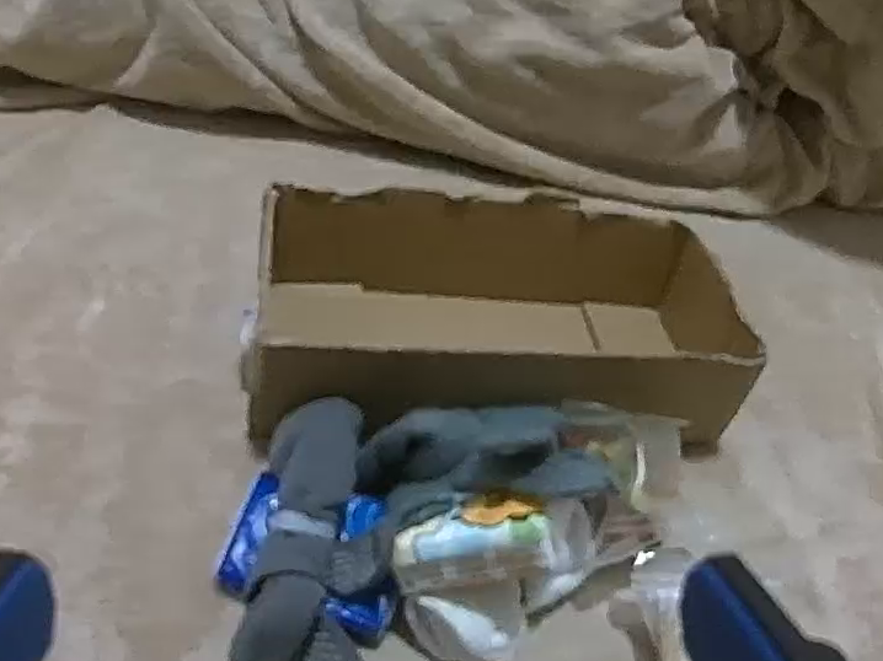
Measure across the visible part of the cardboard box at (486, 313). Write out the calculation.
Physical size ≈ 26.7 cm
Endpoints: (257, 313), (741, 315)
Apparent size = √((741 - 257)² + (315 - 313)²) = 484 px
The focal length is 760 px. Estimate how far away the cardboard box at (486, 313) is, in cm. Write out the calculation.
Depth = focal length × physical size / apparent size = 760 × 26.7 / 484 = 41.9 cm
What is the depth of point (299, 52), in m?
0.528
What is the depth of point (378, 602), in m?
0.289
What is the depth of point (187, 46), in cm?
52.1
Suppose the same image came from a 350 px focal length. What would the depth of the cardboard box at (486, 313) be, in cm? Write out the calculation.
Depth = focal length × physical size / apparent size = 350 × 26.7 / 484 = 19.3 cm
